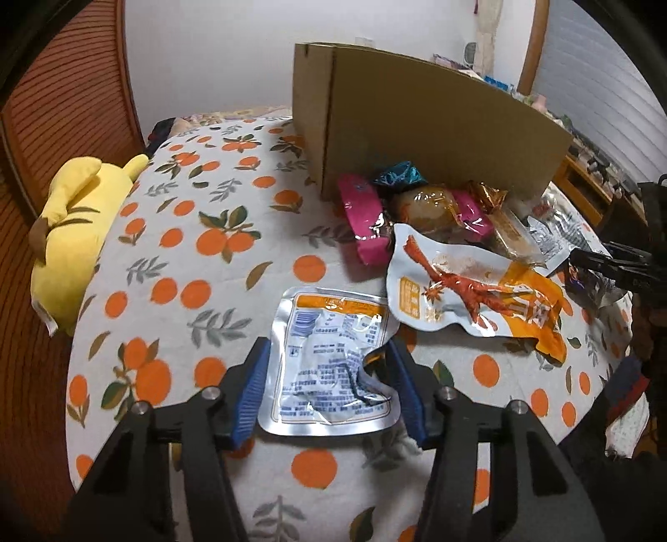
Does pixel (441, 279) lie farther from the camera than pixel (339, 146)? Answer yes or no. -> no
How far does pixel (450, 398) lie from the point of view of this shot (centimetres)? -> It's roughly 6.9 cm from the lens.
Work out how far pixel (441, 279) is from pixel (517, 283). Give it in centimetres. -> That's roughly 7.2 cm.
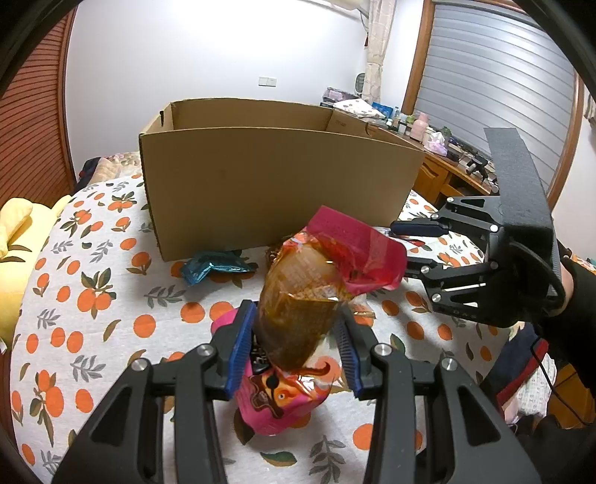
Does pixel (364, 231) lie farther from the camera than pixel (362, 71)? Answer yes or no. -> no
How far does pixel (472, 312) lie from the point of view of this shot (centimetres)? -> It's roughly 12.5 cm from the lens.
Work out how far pixel (364, 231) is from pixel (281, 196). Give it in centimetres. -> That's roughly 11.1 cm.
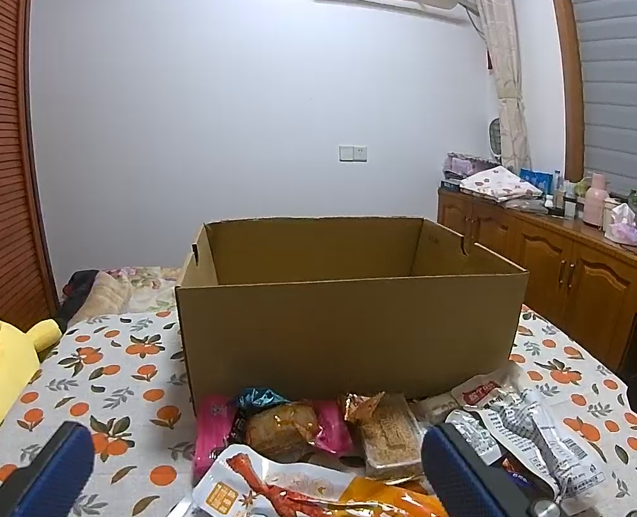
Does pixel (267, 481) lie farther from the camera than pixel (558, 110)? Answer yes or no. -> no
How far does pixel (401, 77) lie from the point of view of this shot (centimetres)? -> It's roughly 222.8 cm from the lens.
Work out how far pixel (496, 71) is from pixel (359, 45). Give it in centimetres. -> That's roughly 83.2 cm.
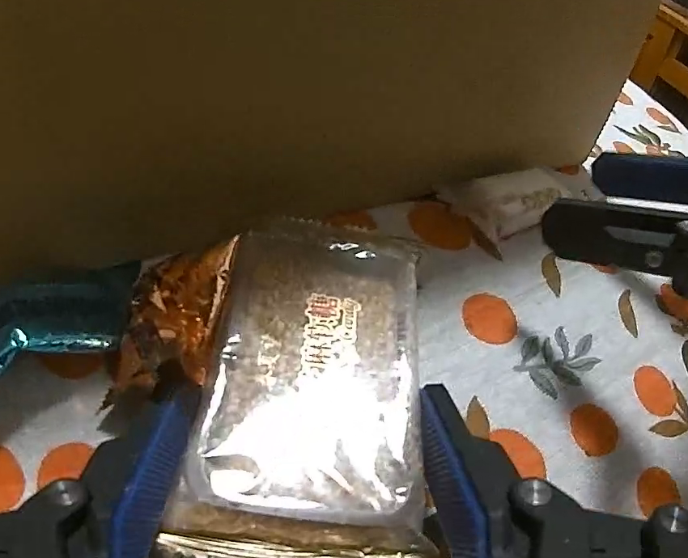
Does pixel (260, 165) lie farther from the camera than pixel (207, 49)? Answer yes or no. -> yes
How far does pixel (566, 471) lie from the point of view of this shot (centimetres)? -> It's roughly 13.1 cm from the lens.
Work out how far pixel (566, 471) is from pixel (129, 70). Give it in centimetres. -> That's roughly 16.1 cm.
